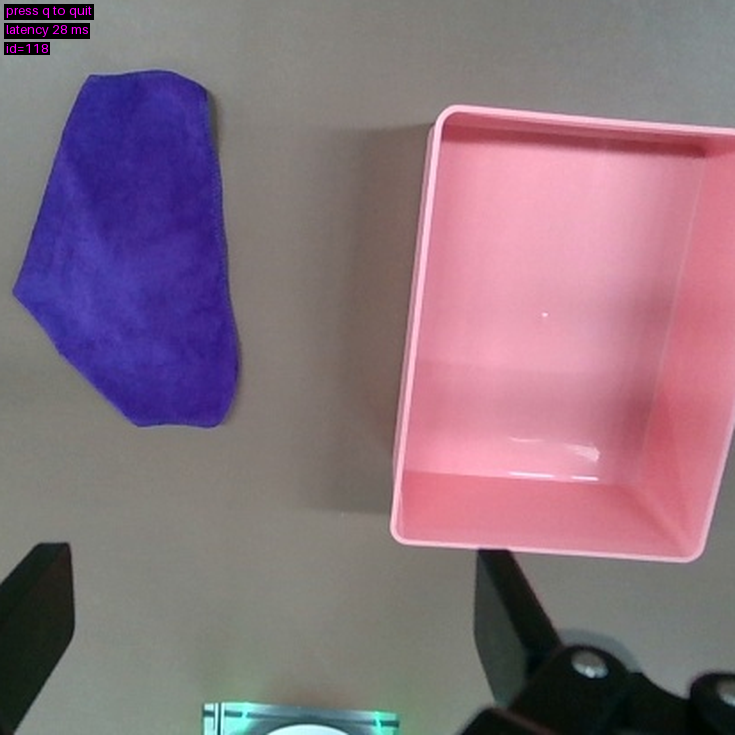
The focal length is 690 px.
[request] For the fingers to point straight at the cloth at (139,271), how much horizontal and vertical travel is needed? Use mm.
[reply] Left by 137 mm and up by 45 mm
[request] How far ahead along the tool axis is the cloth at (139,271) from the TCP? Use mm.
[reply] Approximately 404 mm
